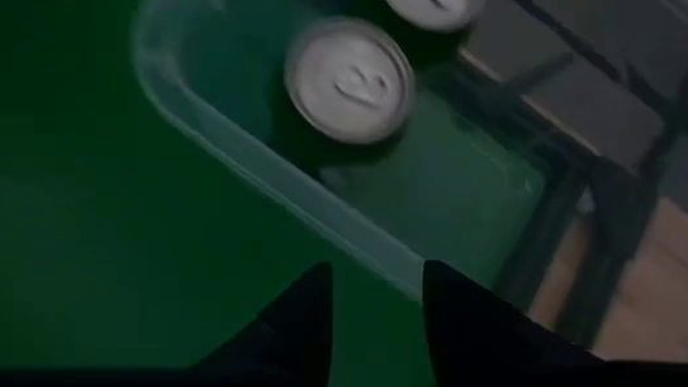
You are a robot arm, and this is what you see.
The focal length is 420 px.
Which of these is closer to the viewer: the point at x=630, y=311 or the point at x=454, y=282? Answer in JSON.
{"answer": "point at x=454, y=282"}
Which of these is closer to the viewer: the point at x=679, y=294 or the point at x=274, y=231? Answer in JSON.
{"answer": "point at x=274, y=231"}
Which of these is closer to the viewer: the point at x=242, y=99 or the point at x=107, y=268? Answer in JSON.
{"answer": "point at x=107, y=268"}
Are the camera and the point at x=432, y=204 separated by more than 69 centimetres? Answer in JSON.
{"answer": false}
